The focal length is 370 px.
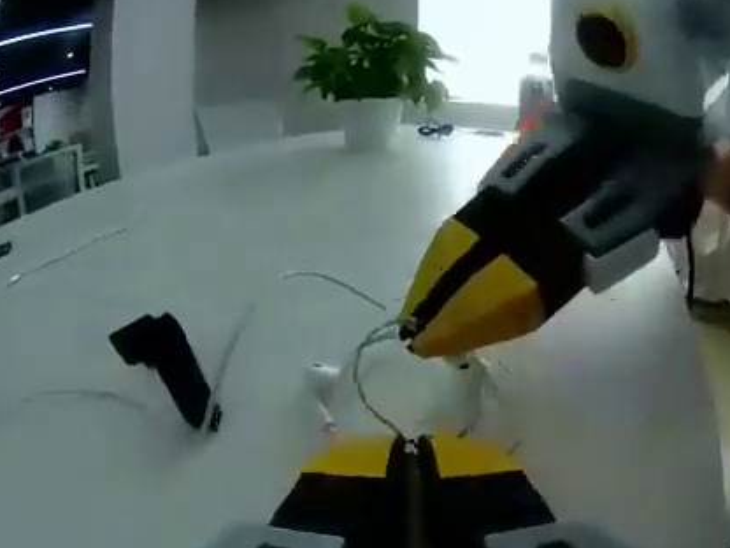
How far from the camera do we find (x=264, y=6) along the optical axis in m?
2.330

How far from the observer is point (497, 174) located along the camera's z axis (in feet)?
0.451

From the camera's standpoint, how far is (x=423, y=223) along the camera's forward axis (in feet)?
1.100

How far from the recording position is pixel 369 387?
0.506 ft

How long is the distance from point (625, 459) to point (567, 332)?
83 millimetres

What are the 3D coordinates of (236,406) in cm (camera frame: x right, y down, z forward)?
(-5.5, 5.5, 14.2)

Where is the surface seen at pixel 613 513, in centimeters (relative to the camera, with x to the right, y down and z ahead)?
(7.7, 7.9, 8.0)

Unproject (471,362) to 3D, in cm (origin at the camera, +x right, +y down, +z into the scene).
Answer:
(4.8, 4.1, 16.2)

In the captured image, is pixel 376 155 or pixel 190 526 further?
pixel 376 155

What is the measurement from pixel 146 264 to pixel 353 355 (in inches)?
8.74

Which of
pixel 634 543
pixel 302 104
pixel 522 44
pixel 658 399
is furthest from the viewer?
pixel 302 104

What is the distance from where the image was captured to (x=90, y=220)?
17.38 inches

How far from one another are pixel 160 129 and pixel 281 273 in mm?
2617

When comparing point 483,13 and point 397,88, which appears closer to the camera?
point 397,88

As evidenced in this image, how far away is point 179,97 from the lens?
224.5 centimetres

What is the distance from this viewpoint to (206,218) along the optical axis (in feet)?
1.275

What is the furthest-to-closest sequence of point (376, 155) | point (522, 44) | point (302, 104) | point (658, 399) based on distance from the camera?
1. point (302, 104)
2. point (522, 44)
3. point (376, 155)
4. point (658, 399)

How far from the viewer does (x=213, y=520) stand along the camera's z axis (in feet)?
0.296

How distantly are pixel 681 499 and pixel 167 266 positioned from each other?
35.1cm

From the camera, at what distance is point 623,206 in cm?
10.5

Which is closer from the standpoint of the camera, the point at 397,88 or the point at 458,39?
the point at 397,88

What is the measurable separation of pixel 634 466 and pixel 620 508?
2.1cm

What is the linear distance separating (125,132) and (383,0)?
1.924 metres
